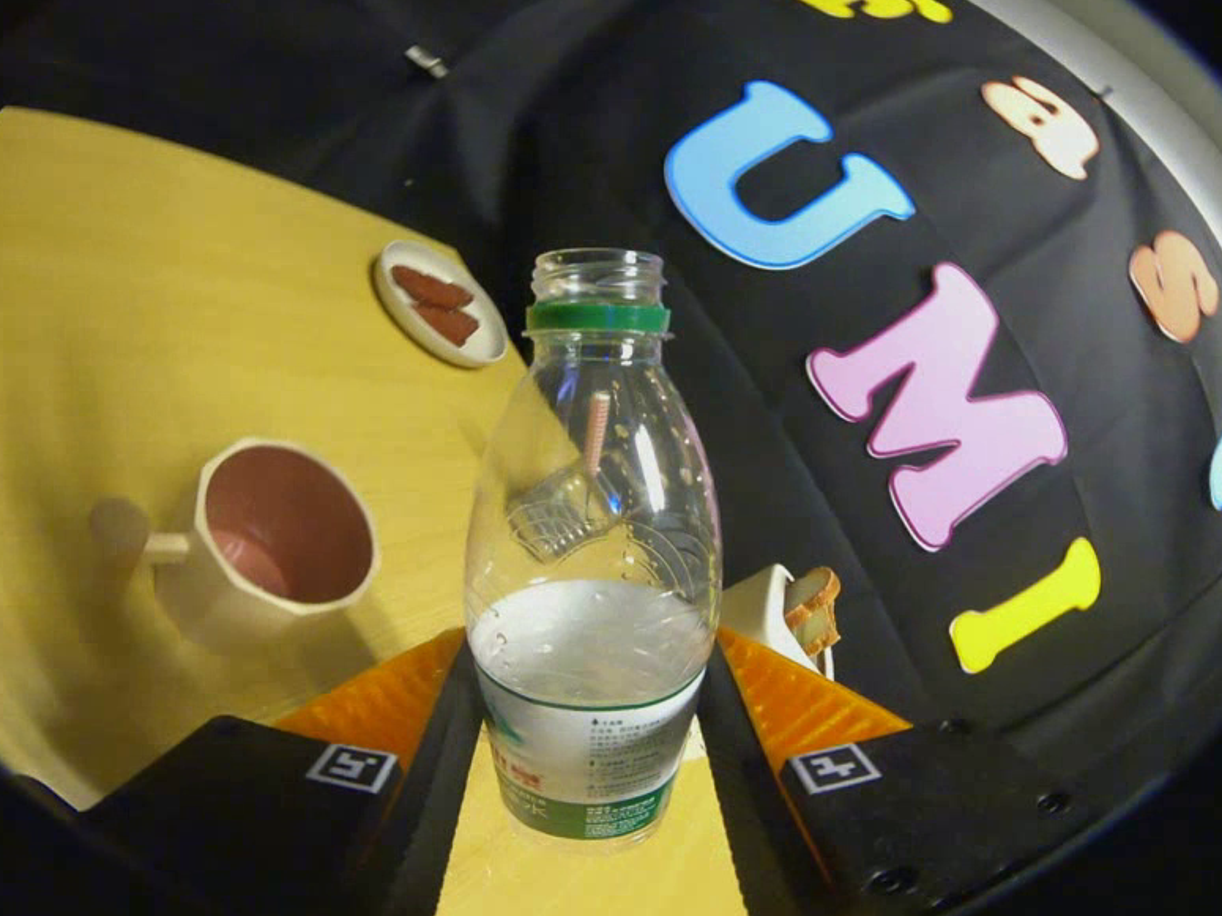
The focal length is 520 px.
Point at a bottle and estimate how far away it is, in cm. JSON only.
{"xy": [593, 551], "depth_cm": 10.0}
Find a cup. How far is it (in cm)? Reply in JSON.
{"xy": [257, 595], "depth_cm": 13.2}
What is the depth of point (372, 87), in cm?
71.4
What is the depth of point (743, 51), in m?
0.642
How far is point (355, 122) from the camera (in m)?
0.759
